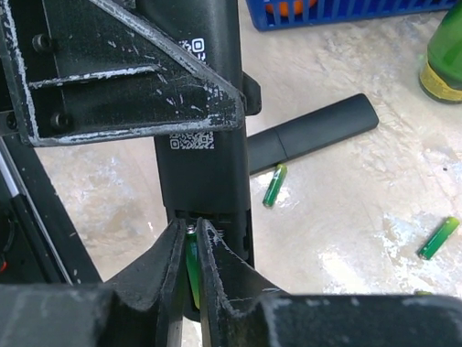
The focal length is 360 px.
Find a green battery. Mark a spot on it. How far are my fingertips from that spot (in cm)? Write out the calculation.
Where the fingertips would meet: at (189, 226), depth ≈ 14.9 cm
Green battery: at (451, 223), depth ≈ 30.9 cm
Ahead = object depth − fingertip depth = 30.9 − 14.9 = 16.0 cm
Right of the fingertips ≈ 22.6 cm
Down from the fingertips ≈ 1.7 cm
Total distance = √(ahead² + right² + down²) = √(16.0² + 22.6² + 1.7²) = 27.7 cm
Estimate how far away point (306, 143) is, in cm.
35.5
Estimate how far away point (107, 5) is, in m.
0.121
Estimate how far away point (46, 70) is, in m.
0.137
